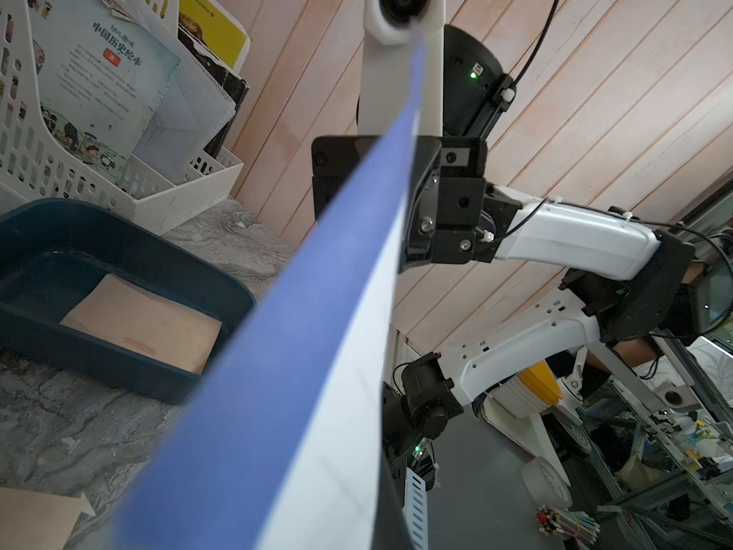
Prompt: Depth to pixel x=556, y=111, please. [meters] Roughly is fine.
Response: That's 0.58 m.

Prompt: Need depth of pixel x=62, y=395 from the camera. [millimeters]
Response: 261 mm from the camera.

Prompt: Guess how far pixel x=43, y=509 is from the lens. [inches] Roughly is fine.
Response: 8 in.

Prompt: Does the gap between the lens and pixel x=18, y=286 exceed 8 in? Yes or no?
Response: Yes

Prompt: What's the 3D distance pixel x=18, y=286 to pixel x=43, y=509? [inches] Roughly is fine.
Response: It comes to 8 in.

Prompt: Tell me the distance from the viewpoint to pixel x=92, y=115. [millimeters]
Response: 353 mm, roughly.

